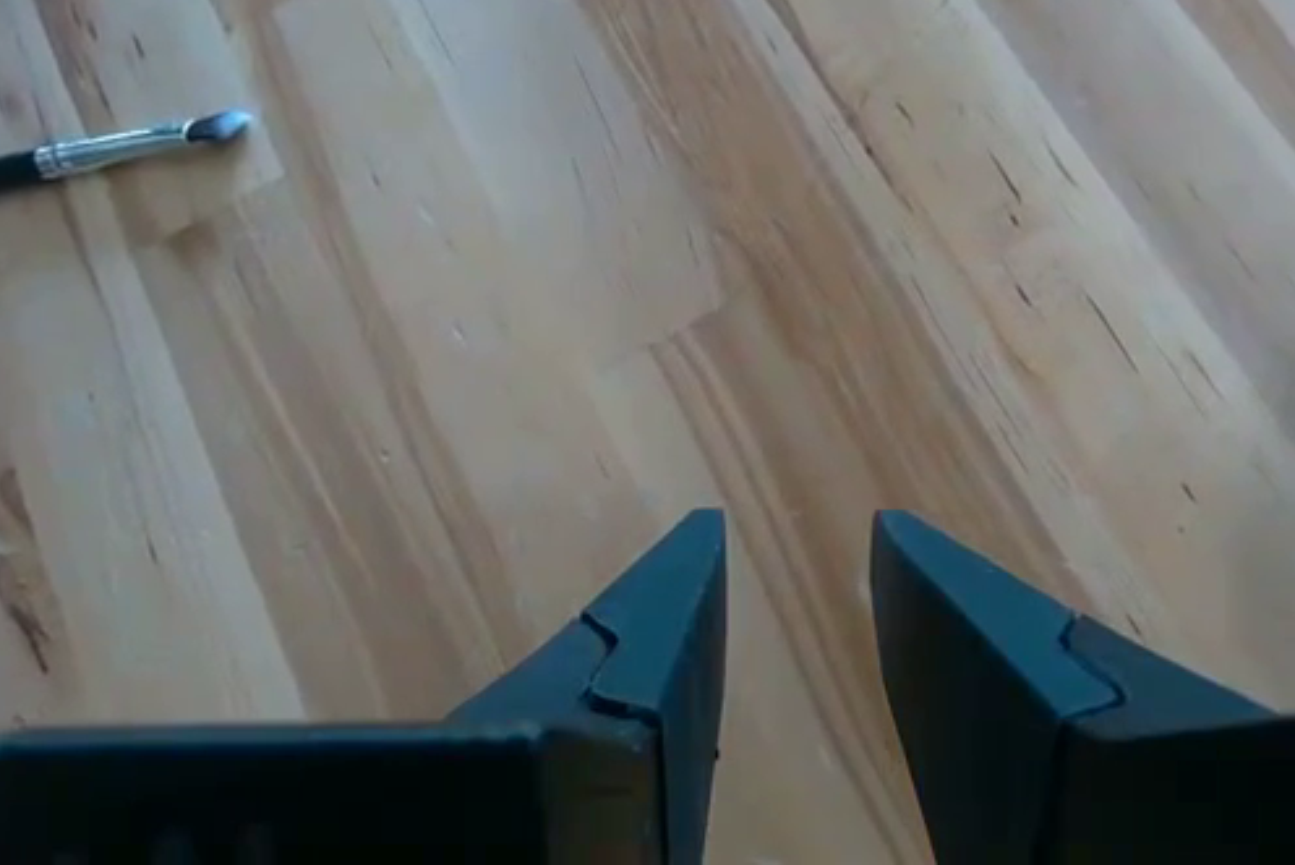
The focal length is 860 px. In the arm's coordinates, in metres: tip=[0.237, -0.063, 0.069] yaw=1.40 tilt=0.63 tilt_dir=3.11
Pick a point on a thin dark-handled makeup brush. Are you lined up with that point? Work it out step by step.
Thin dark-handled makeup brush: pixel (74, 158)
Where the gripper would land if it went straight down: (821, 582)
Offset right in the image ≈ -0.190 m
Offset up in the image ≈ 0.105 m
Image right, in the arm's axes = (cos(yaw), sin(yaw)) = (cos(1.40), sin(1.40)) = (0.170, 0.985)
Image up, in the arm's axes = (-sin(yaw), cos(yaw)) = (-0.985, 0.170)
Move = offset right × image right + offset up × image up = -0.190 × (0.170, 0.985) + 0.105 × (-0.985, 0.170) = (-0.136, -0.169) m
Target = tip + move = (0.237, -0.063) + (-0.136, -0.169) = (0.101, -0.232) m
Length of the move = √((-0.136)² + (-0.169)²) = 0.217 m
Lined up (within 0.02 m)? 0.217 ≥ 0.02, so no
